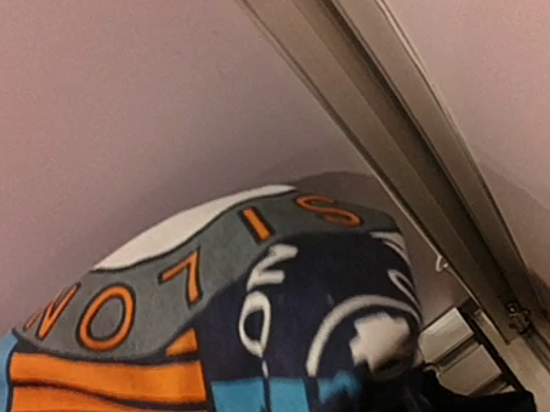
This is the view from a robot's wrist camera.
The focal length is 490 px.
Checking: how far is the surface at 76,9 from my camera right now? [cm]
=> 12.5 cm
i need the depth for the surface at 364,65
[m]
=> 0.139 m
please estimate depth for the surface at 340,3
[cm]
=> 12.3 cm
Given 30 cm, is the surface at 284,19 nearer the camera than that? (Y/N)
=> Y
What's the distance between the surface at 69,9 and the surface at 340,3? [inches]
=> 3.0 in
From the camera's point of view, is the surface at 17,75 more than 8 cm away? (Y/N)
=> Y
